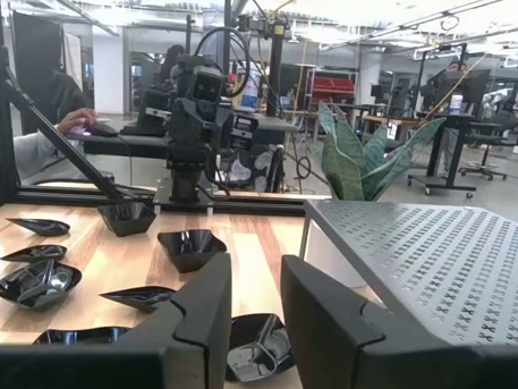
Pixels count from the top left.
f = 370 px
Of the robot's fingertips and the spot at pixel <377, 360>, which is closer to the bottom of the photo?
The spot at pixel <377, 360>.
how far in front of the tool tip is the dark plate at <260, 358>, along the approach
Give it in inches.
6.9 inches.
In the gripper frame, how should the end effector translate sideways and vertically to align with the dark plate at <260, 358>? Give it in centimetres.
Right: 2.3 centimetres / down: 19.4 centimetres.
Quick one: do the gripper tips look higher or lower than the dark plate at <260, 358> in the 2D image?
Higher.
